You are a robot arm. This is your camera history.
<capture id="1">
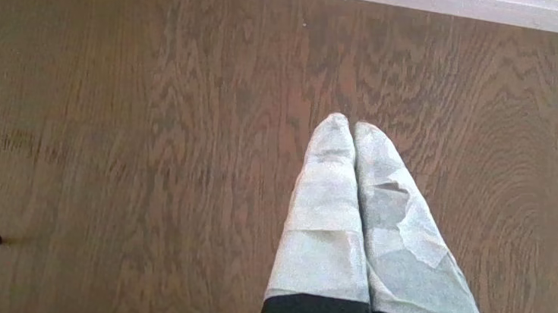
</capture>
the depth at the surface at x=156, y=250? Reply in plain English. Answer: The surface at x=156, y=250 has a depth from the camera of 611 millimeters.
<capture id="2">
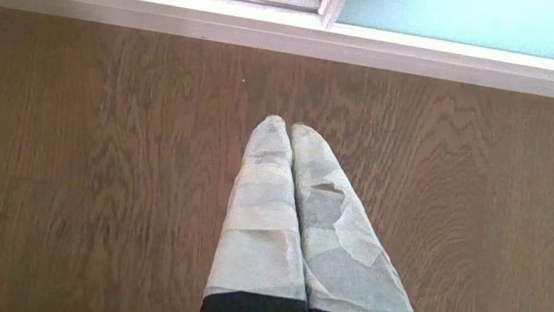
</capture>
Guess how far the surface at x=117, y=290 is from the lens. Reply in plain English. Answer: From the lens, the surface at x=117, y=290 is about 581 millimeters away.
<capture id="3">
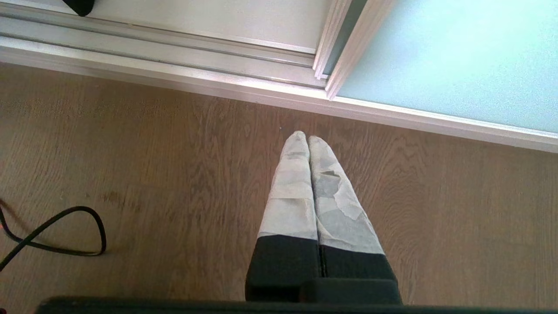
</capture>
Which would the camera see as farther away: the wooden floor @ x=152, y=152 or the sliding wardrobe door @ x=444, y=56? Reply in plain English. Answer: Comparing how far the wooden floor @ x=152, y=152 and the sliding wardrobe door @ x=444, y=56 are from the camera, the farther is the wooden floor.
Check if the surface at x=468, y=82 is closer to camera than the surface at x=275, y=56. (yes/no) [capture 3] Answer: yes
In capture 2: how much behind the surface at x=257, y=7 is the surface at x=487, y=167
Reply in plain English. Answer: The camera's distance to the surface at x=487, y=167 is greater than its distance to the surface at x=257, y=7 by 89 millimeters.
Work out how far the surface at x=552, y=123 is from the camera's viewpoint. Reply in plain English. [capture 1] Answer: The estimated depth of the surface at x=552, y=123 from the camera is 634 millimeters.
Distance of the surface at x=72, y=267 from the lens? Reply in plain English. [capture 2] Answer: The surface at x=72, y=267 is at a depth of 578 millimeters.
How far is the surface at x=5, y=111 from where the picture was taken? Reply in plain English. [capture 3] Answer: Along the camera's viewing axis, the surface at x=5, y=111 is 605 millimeters out.
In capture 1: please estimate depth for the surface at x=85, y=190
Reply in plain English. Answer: The camera sees the surface at x=85, y=190 at a depth of 621 millimeters.
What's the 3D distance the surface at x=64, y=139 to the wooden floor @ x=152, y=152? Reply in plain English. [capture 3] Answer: distance from the surface at x=64, y=139 to the wooden floor @ x=152, y=152 is roughly 194 millimeters
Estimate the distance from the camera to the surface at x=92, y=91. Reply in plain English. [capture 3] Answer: The surface at x=92, y=91 appears at a camera distance of 619 millimeters.
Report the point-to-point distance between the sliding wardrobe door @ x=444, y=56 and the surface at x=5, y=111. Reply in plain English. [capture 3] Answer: A string stretched from the sliding wardrobe door @ x=444, y=56 to the surface at x=5, y=111 would measure 853 millimeters.
